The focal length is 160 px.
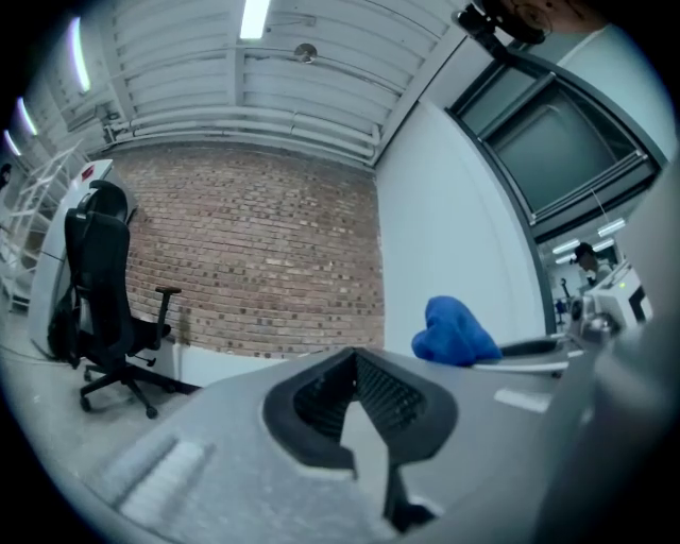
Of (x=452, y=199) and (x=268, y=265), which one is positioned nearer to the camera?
(x=452, y=199)

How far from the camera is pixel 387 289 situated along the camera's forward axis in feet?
4.52

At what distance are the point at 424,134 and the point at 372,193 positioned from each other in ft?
2.69

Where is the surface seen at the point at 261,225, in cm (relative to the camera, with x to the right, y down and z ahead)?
(-67.9, -35.9, 119.5)

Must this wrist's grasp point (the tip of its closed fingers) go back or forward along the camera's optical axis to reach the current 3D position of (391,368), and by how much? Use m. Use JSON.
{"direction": "back", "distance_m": 0.033}

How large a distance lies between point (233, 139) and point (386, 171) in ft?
5.87

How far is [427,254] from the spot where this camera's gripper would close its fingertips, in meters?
1.06

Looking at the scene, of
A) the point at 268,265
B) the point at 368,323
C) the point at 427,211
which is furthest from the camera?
the point at 368,323

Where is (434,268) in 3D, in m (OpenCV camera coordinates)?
(0.565, -0.010, 0.946)

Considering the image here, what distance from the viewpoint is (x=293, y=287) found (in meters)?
1.16

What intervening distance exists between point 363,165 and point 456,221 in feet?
4.96

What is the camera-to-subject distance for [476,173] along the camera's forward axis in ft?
2.18

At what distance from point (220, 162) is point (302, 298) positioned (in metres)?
1.61

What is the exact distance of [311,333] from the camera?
110.9 centimetres

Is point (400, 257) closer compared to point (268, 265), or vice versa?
point (268, 265)

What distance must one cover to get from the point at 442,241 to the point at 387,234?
25.01 inches

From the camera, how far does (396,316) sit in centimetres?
120.8

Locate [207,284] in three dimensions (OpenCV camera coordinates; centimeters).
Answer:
(-98.5, 10.4, 93.9)

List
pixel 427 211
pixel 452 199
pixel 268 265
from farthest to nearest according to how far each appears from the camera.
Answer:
pixel 268 265 → pixel 427 211 → pixel 452 199

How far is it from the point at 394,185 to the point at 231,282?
5.449 feet

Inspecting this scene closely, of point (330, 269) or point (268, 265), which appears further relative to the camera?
point (330, 269)

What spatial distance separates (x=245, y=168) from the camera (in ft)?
4.18

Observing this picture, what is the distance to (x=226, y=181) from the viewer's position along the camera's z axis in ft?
3.86

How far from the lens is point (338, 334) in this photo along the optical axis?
1.17 meters

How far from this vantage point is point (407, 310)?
111.3 centimetres

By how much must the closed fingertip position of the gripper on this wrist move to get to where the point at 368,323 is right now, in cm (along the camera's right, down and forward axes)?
(18.0, 39.0, 116.4)

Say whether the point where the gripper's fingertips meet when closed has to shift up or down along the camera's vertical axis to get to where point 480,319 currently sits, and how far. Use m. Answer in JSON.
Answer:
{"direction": "down", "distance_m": 0.184}
